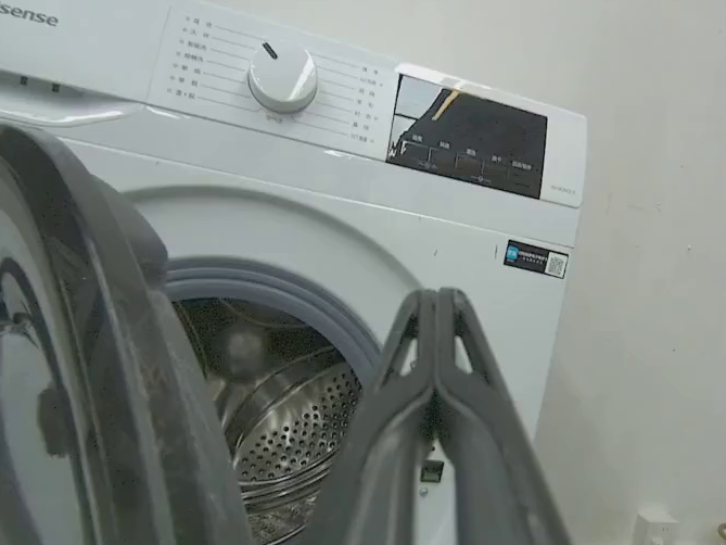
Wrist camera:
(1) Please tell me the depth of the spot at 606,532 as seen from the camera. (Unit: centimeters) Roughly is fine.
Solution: 116 centimeters.
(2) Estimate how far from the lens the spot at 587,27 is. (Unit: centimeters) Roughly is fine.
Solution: 101 centimeters.
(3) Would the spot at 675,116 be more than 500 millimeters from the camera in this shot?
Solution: Yes.
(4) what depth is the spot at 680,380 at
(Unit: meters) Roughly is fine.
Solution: 1.13 meters.
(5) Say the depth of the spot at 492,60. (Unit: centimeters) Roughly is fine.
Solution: 101 centimeters.
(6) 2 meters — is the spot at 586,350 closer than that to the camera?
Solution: Yes.
